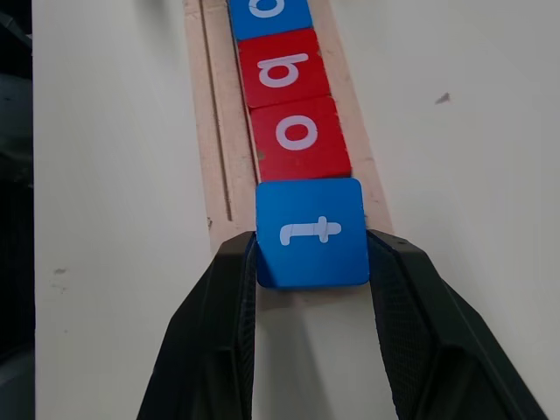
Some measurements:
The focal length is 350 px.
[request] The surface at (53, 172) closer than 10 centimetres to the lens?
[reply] no
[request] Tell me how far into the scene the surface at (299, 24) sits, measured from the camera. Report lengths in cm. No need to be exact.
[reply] 12 centimetres
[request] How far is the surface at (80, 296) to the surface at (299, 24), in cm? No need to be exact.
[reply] 13 centimetres
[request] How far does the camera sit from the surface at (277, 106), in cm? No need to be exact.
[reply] 12 centimetres
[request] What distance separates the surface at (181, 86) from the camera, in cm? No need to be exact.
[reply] 14 centimetres
